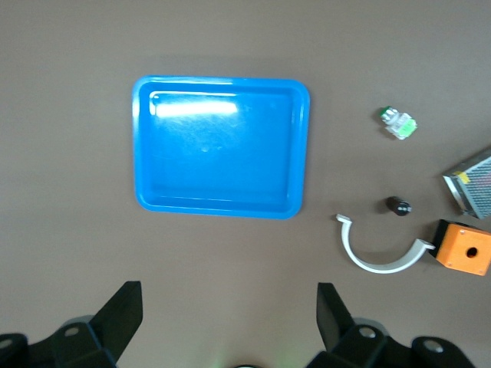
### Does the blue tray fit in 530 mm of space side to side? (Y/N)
Y

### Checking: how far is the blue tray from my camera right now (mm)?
594 mm

